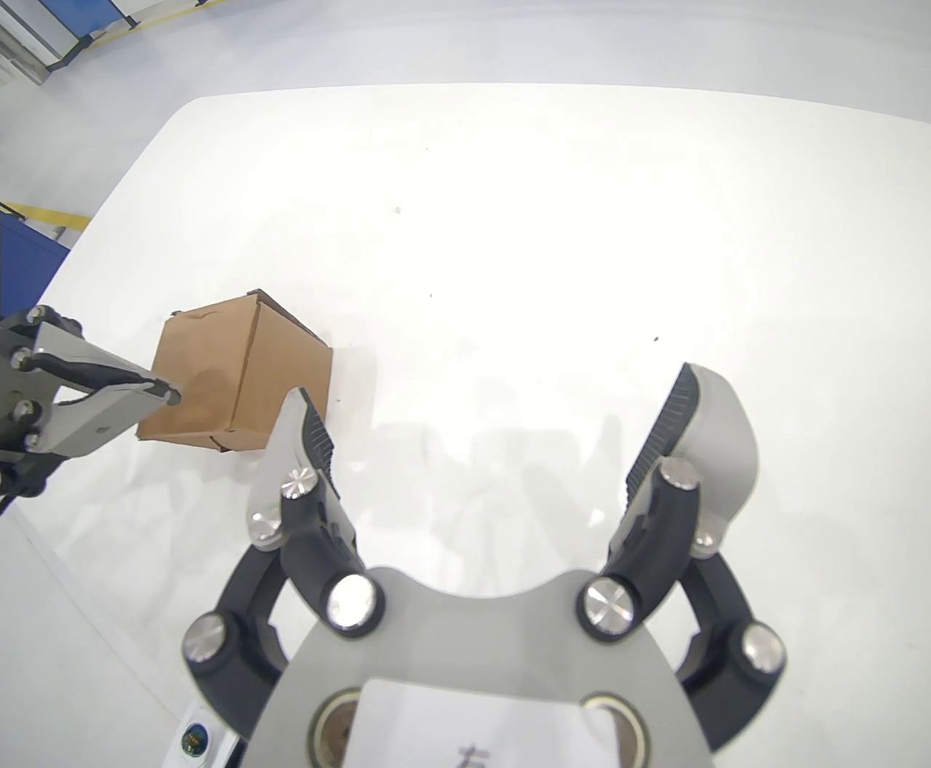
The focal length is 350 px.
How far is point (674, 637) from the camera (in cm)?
17.6
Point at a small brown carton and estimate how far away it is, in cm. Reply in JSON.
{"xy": [233, 379], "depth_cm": 19.6}
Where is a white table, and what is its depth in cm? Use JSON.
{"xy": [582, 218], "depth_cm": 28.6}
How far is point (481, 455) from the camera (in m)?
0.233
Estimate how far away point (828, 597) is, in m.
0.169
